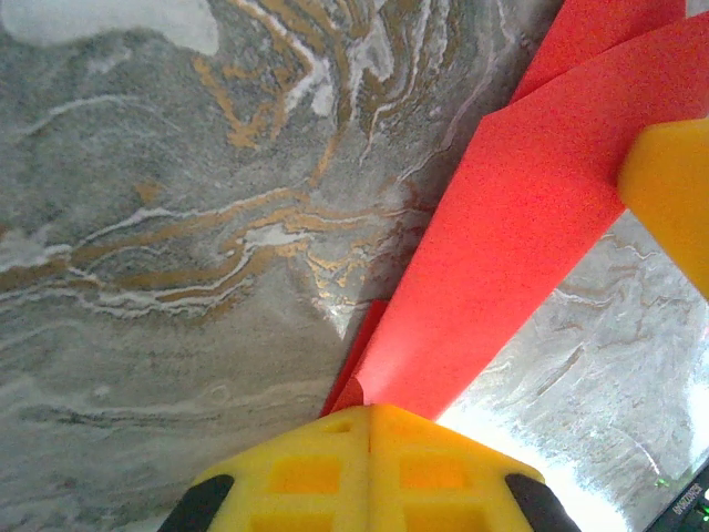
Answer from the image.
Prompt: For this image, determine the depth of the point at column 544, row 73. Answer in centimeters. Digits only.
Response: 8.5

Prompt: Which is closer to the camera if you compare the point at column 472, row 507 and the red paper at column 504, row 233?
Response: point at column 472, row 507

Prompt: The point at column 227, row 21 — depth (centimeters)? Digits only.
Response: 5.4

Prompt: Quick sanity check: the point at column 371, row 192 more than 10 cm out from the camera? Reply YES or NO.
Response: NO

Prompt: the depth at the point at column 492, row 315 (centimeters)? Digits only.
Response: 9.9

